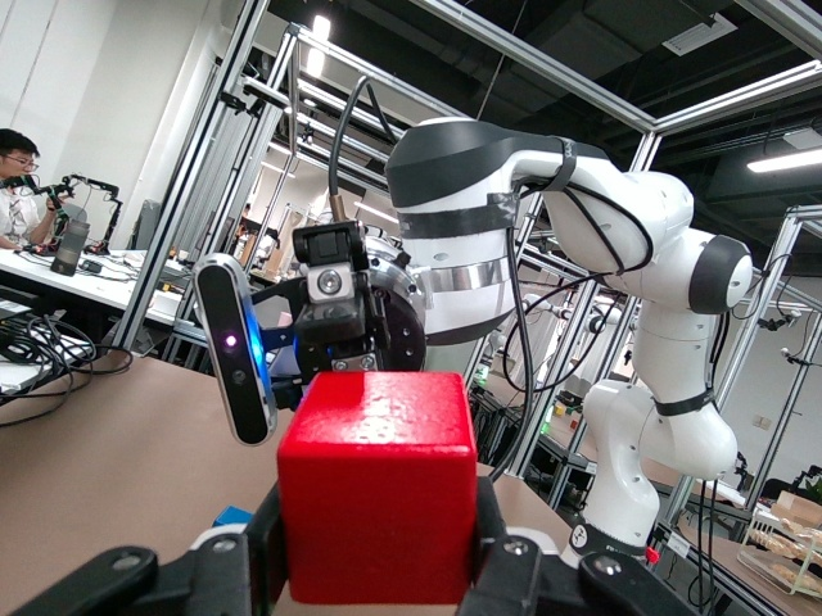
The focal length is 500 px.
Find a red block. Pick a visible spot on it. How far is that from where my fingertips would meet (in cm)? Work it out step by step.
Where the fingertips would meet: pixel (383, 501), depth ≈ 16.4 cm
Red block: pixel (378, 452), depth ≈ 12.5 cm
Forward = object depth - fingertip depth = 12.5 - 16.4 = -3.9 cm
Right of the fingertips ≈ 0.1 cm
Down from the fingertips ≈ -2.7 cm
Total distance = √(forward² + right² + down²) = √((-3.9)² + 0.1² + (-2.7)²) = 4.7 cm
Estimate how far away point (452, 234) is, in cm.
42.0
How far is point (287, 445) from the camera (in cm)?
12.7
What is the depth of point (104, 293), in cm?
185.2
